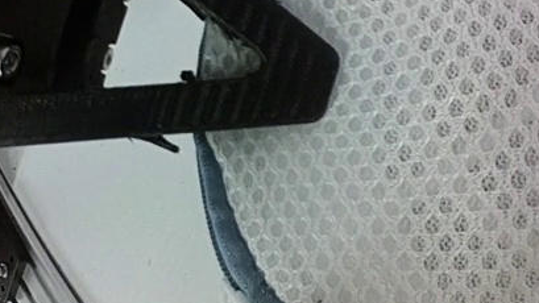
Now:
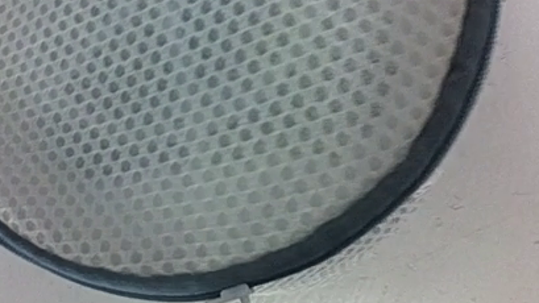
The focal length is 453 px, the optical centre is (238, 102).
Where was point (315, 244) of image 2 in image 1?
moved
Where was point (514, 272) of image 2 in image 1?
out of view
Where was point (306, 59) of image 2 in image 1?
out of view
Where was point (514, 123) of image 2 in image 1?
out of view
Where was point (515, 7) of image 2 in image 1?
out of view
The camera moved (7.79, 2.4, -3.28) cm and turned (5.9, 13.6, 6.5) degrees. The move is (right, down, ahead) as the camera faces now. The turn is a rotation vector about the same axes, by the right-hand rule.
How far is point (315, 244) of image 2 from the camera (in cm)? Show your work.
Same point in image 1: it moved, so can't triangulate
Estimated depth: about 8.8 cm
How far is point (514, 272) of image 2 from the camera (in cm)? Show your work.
Same point in image 1: out of view, so can't triangulate
Estimated depth: about 15.6 cm
